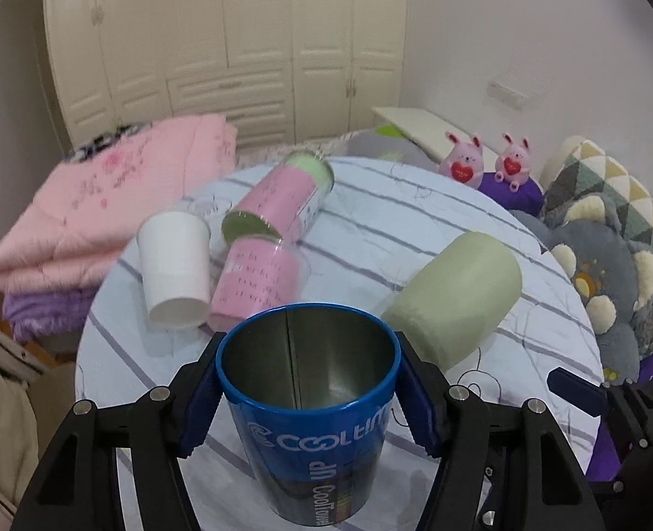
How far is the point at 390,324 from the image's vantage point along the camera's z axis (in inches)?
7.11

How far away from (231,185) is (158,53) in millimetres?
1603

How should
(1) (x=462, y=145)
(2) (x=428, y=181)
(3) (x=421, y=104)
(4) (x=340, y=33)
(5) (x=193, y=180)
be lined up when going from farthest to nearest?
(3) (x=421, y=104) → (4) (x=340, y=33) → (5) (x=193, y=180) → (1) (x=462, y=145) → (2) (x=428, y=181)

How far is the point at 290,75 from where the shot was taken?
1503mm

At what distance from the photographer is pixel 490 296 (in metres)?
0.173

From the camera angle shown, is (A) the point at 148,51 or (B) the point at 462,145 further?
(A) the point at 148,51

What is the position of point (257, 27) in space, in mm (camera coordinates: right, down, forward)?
(-376, -1403, 1215)

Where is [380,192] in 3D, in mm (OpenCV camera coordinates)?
(71, -94, 361)

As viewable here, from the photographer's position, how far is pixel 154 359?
19.1 cm

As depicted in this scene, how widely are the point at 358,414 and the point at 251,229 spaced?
18.4cm

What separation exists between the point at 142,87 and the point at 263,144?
0.922 meters

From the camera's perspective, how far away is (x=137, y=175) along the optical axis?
72.8cm

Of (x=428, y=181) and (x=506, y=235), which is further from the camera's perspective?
(x=428, y=181)

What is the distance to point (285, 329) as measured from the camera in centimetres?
12.0

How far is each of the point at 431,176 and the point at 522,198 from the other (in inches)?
19.85

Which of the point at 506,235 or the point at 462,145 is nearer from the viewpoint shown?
the point at 506,235

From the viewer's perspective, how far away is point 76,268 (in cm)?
56.6

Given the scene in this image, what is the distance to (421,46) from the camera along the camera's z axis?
1.355 meters

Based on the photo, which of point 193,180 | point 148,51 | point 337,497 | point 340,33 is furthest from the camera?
point 340,33

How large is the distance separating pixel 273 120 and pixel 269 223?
1746mm

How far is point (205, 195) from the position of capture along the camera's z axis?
34.8 cm

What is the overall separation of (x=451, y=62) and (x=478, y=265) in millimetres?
1634

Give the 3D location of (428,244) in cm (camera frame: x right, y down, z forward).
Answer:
(11.1, -2.3, 29.5)
